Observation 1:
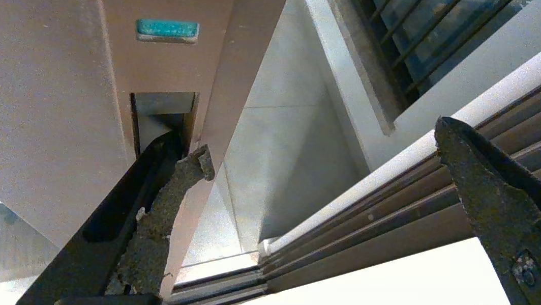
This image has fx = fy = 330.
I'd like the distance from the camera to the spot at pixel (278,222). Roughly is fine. About 4 ft.
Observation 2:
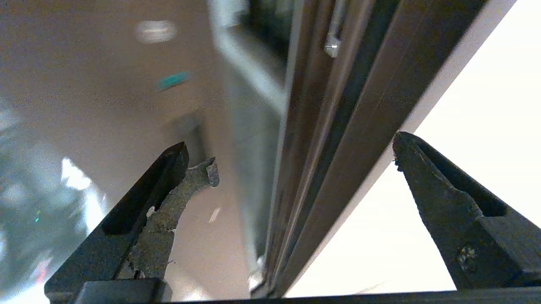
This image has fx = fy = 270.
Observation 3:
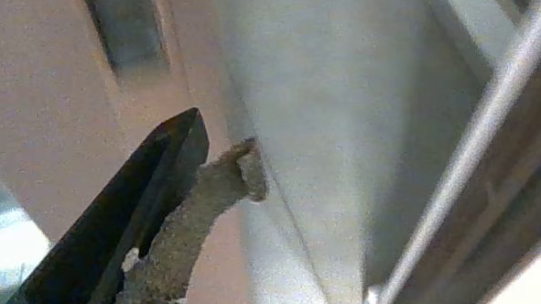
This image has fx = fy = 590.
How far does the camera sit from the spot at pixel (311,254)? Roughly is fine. About 4 ft.
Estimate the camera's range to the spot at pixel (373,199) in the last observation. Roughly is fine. About 4 ft.
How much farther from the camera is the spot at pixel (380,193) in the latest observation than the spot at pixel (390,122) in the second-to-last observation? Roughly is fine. 4 ft.
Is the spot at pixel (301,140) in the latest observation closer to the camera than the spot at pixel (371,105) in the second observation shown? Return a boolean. False
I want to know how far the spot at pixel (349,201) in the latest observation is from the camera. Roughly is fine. About 4 ft.
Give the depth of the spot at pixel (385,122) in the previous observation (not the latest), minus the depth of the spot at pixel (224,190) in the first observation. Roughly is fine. -3 ft.
